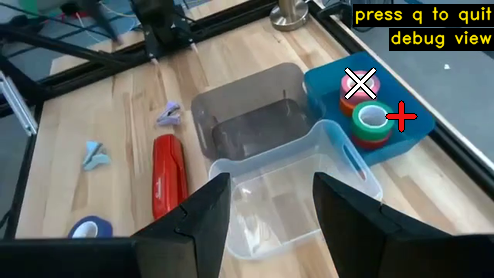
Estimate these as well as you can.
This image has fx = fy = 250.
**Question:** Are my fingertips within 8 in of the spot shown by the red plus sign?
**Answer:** no

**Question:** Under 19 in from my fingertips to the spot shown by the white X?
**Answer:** yes

